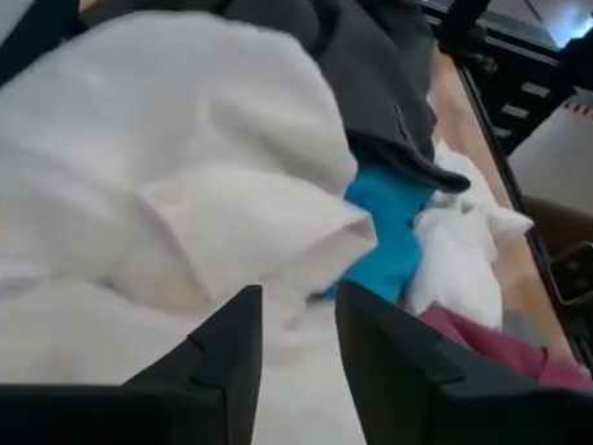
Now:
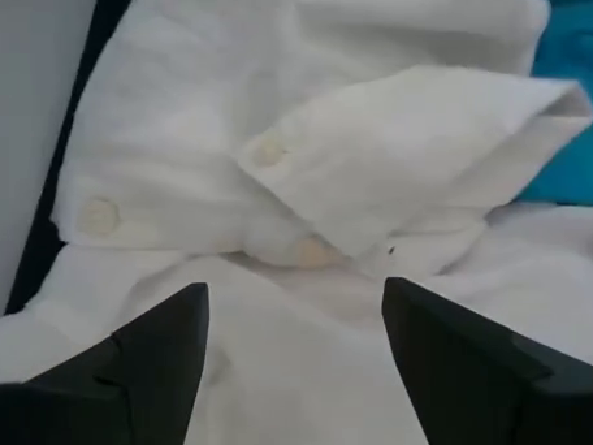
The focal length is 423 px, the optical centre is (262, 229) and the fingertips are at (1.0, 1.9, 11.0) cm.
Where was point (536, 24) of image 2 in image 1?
[350, 172]
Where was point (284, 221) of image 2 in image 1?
[162, 257]
